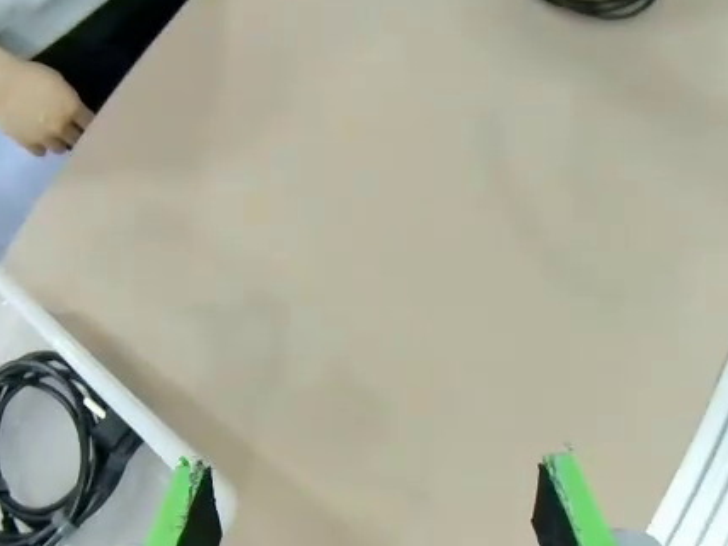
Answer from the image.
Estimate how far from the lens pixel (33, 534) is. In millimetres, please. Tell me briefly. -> In this image, the depth of pixel (33, 534) is roughly 378 millimetres.
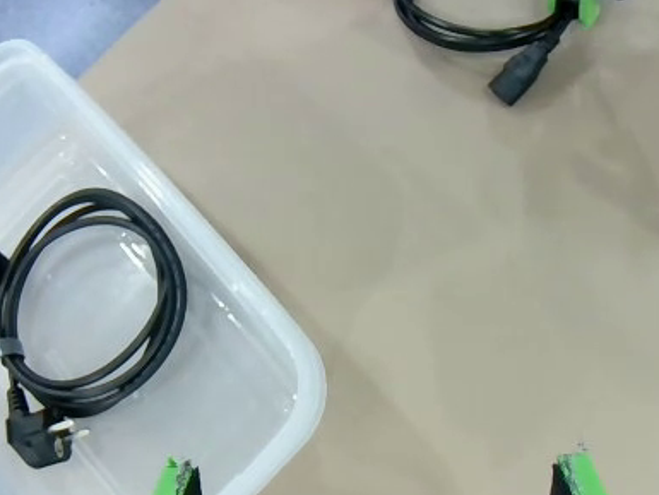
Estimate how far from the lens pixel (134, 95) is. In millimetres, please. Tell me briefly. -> In this image, the depth of pixel (134, 95) is roughly 476 millimetres.
